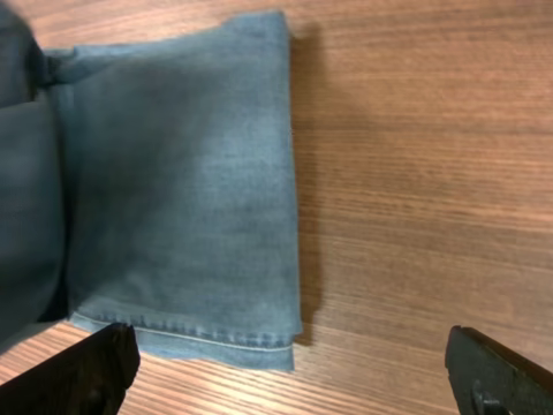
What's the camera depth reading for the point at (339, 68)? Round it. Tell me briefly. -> Roughly 23 cm from the viewpoint.
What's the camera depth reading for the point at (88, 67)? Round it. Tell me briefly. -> Roughly 29 cm from the viewpoint.
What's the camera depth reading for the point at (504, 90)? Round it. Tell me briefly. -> Roughly 20 cm from the viewpoint.
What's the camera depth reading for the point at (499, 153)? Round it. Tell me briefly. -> Roughly 20 cm from the viewpoint.
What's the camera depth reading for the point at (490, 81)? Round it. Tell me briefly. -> Roughly 20 cm from the viewpoint.
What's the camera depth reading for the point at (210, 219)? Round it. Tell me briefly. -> Roughly 25 cm from the viewpoint.
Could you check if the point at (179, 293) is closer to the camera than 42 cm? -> Yes
